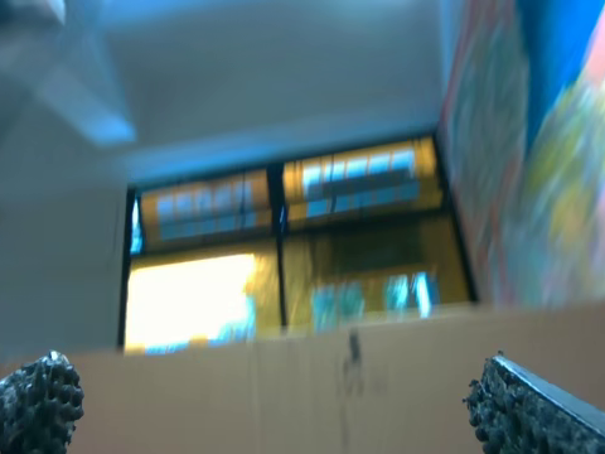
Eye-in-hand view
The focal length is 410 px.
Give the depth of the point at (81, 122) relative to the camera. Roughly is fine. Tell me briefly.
9 feet, roughly.

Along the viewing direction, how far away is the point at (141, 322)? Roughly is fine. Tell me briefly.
Estimated at 10 feet.

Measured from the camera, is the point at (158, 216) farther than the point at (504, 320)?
yes

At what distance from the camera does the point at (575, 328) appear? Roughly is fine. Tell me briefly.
It's roughly 3 feet from the lens.

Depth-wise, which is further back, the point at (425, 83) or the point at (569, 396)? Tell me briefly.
It would be the point at (425, 83).

